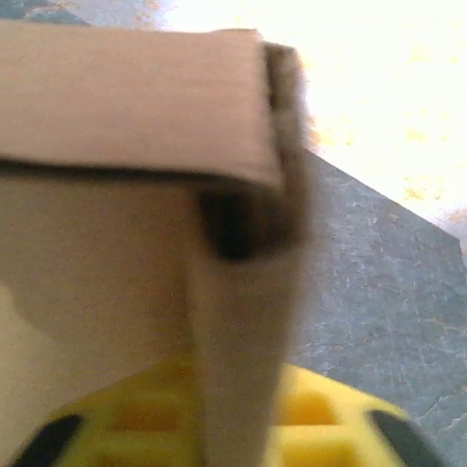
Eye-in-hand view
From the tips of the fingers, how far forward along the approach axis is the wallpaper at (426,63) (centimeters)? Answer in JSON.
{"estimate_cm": 30.5}
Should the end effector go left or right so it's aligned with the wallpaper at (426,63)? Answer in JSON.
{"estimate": "right"}
